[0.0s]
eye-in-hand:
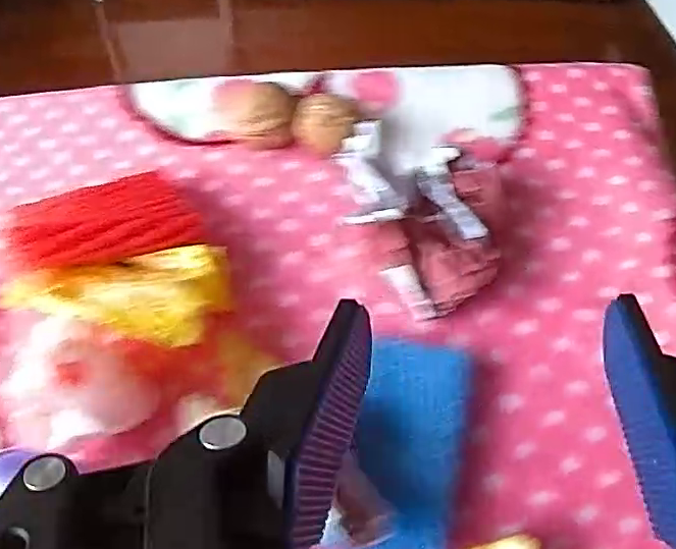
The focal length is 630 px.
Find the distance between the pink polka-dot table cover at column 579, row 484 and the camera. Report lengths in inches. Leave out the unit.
8.6

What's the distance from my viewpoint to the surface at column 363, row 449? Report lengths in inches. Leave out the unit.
9.0

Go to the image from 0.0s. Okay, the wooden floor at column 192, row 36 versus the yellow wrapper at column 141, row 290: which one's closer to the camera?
yellow wrapper

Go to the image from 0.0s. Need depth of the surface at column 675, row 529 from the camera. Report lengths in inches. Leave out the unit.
2.6

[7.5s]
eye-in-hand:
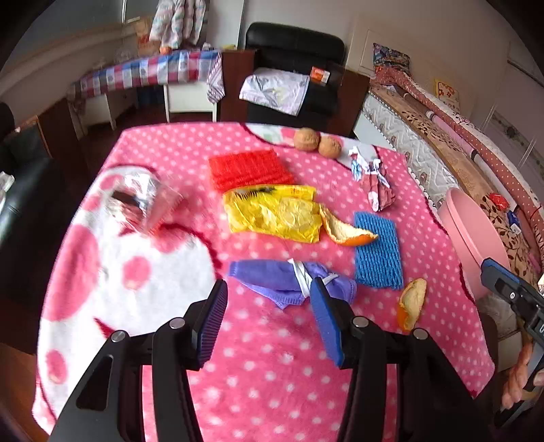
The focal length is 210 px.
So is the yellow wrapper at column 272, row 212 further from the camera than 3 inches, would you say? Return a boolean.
True

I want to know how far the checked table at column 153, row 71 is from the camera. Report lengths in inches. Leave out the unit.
34.7

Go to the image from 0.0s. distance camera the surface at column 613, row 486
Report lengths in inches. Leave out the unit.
8.5

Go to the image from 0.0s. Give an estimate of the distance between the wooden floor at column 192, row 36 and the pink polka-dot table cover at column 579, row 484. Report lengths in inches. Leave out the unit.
52.7

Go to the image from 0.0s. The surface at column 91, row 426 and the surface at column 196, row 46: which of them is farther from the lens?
surface at column 196, row 46

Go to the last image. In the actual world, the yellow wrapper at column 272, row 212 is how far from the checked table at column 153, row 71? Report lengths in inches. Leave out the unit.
56.1

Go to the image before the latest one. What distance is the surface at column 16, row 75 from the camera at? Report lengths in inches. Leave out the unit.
51.8

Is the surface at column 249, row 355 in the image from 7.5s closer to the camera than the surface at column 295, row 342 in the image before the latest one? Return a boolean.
True

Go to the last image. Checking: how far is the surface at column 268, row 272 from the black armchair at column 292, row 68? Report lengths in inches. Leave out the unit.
66.7

